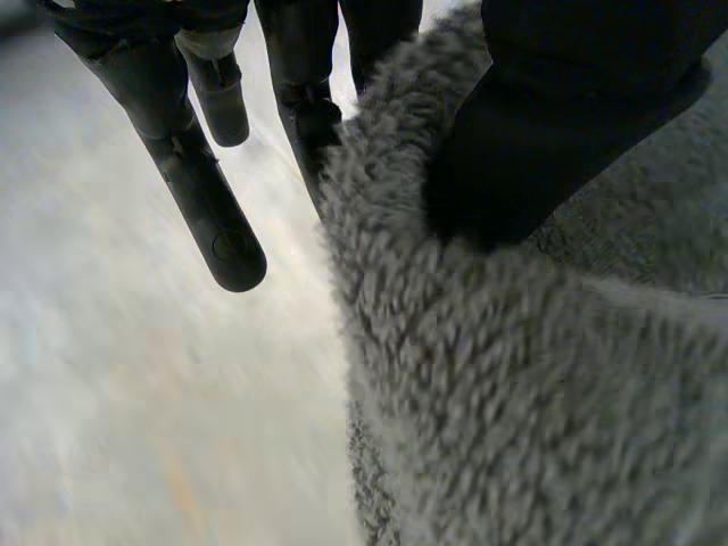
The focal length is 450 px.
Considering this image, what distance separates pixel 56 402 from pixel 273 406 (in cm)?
28.4

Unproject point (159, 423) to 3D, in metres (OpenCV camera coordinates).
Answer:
(-0.245, 0.175, 0.529)

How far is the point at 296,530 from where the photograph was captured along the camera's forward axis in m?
0.463

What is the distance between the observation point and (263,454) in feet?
1.642

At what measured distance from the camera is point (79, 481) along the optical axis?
514 millimetres

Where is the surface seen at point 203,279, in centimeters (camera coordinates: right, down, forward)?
(-21.5, 0.3, 59.1)

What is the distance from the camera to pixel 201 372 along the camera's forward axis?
1.788ft

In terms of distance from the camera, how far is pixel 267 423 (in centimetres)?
51.3

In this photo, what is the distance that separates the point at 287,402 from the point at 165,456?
0.154 metres

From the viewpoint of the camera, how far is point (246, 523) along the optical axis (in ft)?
1.550

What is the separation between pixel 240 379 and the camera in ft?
1.758

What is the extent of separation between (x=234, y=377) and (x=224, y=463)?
0.318 feet

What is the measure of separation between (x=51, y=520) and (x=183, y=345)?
0.235 m

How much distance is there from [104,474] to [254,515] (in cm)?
19.0

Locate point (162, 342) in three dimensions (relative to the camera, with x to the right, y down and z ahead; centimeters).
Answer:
(-25.8, 8.4, 56.6)

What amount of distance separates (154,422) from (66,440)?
0.367 ft

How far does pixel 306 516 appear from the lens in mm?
468

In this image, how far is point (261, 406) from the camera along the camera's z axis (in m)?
0.521
